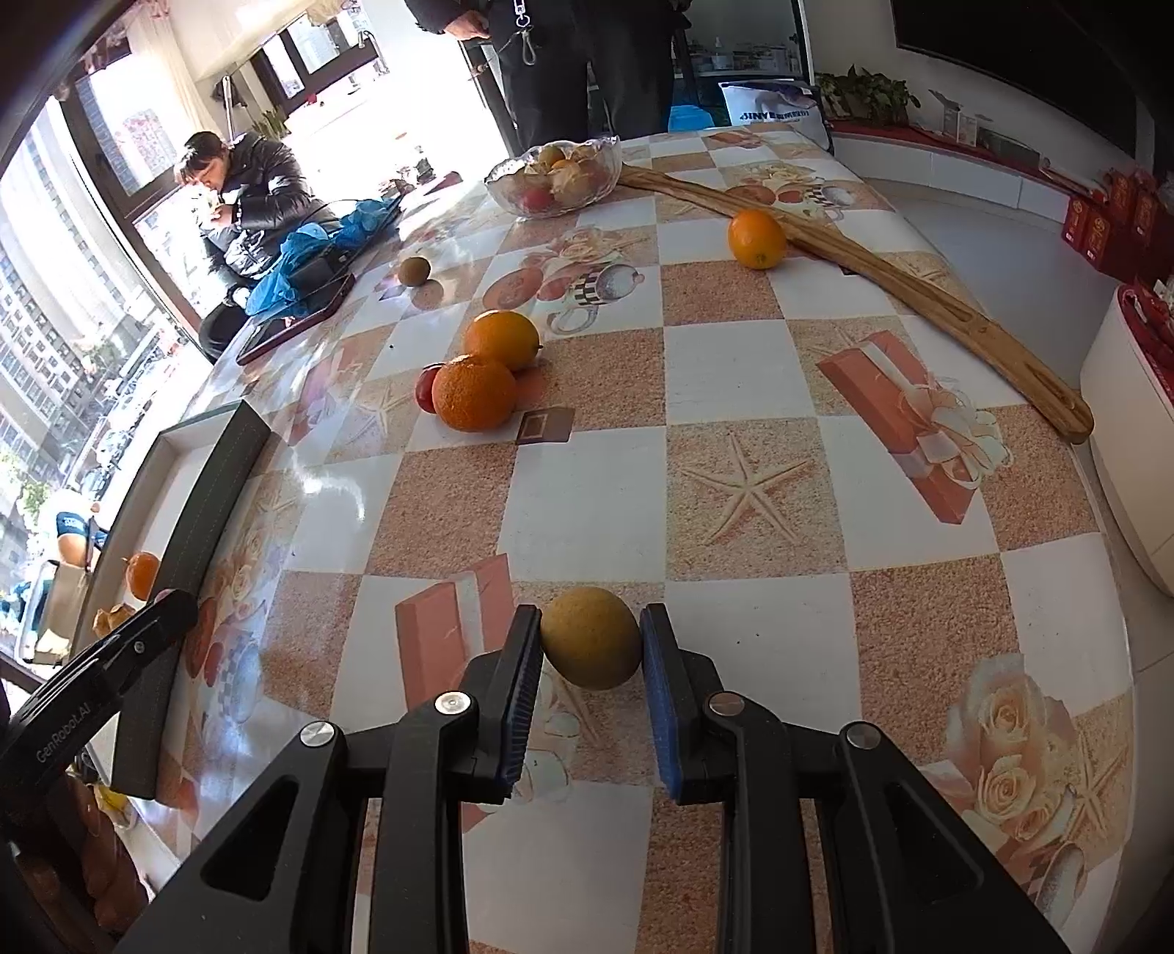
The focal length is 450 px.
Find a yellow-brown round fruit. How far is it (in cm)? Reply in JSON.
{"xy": [588, 627], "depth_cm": 10.6}
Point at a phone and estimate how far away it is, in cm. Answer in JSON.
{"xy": [328, 299], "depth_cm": 37.1}
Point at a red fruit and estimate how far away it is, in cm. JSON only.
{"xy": [425, 379], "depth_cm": 20.6}
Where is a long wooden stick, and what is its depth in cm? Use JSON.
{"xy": [963, 323], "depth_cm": 15.2}
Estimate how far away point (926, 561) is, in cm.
12.3
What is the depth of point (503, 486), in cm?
18.5
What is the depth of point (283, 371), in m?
0.32
